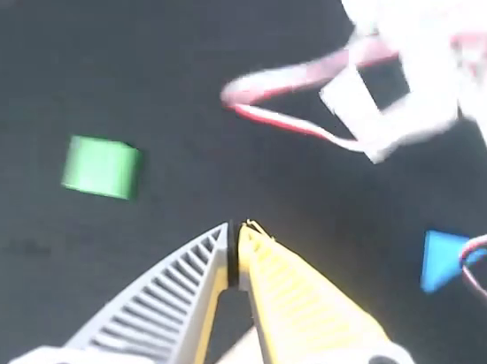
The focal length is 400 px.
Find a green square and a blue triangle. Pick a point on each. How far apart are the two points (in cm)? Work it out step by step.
Green square: pixel (100, 168), depth: about 26.8 cm
Blue triangle: pixel (440, 260), depth: about 24.7 cm
Gap across the image: about 22.3 cm
Depth gap = 26.8 - 24.7 = 2.1 cm
Straight-line distance = sqrt(gap across the image^2 + depth gap^2) = sqrt(22.3^2 + 2.1^2) = 22.4 cm
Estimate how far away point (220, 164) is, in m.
0.267
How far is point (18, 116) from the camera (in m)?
0.284
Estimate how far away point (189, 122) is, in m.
0.273
